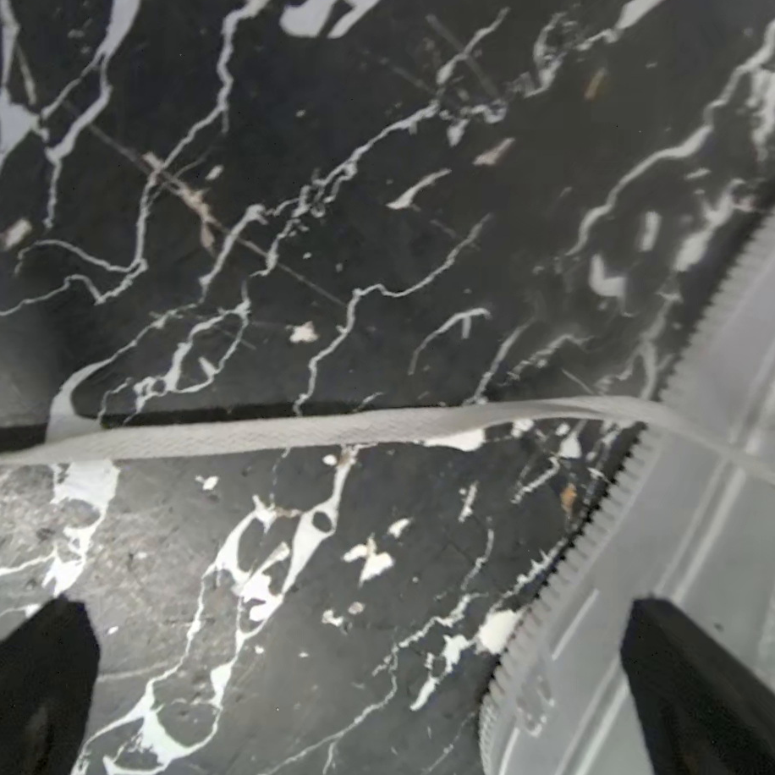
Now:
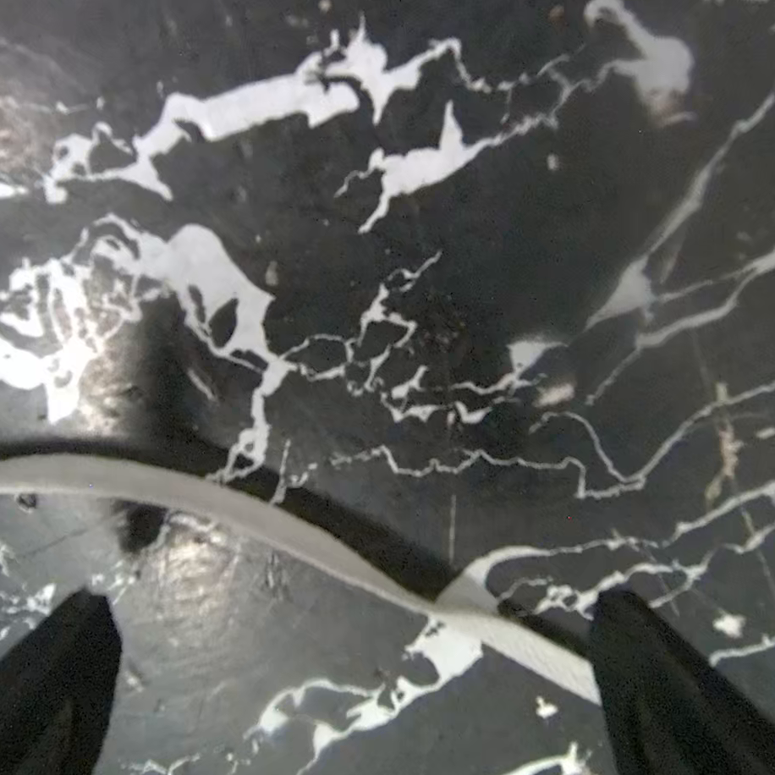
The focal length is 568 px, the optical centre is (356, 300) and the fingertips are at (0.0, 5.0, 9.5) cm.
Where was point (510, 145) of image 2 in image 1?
out of view
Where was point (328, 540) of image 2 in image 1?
out of view
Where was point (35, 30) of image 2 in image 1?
out of view
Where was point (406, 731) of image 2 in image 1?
[103, 568]
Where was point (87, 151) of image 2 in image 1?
out of view
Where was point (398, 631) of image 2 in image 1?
[32, 492]
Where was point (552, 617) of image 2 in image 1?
[154, 407]
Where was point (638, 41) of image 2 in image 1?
out of view
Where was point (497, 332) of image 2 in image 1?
out of view
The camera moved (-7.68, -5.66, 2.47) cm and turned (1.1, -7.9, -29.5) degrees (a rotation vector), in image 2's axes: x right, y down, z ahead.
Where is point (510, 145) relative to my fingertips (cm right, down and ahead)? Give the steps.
Match in image 1: out of view, so can't triangulate
Depth ~ 9.1 cm
Right of the camera ~ 2.5 cm
Down from the camera ~ -2.3 cm
Offset = (right, down, depth) - fingertips = (2.5, -2.3, 9.1) - (0.0, 5.0, 9.5) = (2.5, -7.3, -0.4) cm
Between the fingers? no
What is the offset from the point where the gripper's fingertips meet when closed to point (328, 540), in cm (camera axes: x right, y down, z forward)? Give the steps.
Match in image 1: out of view, so can't triangulate
Depth ~ 10.9 cm
Right of the camera ~ -0.5 cm
Down from the camera ~ 4.3 cm
Offset = (right, down, depth) - fingertips = (-0.5, 4.3, 10.9) - (0.0, 5.0, 9.5) = (-0.5, -0.7, 1.4) cm
Between the fingers? no
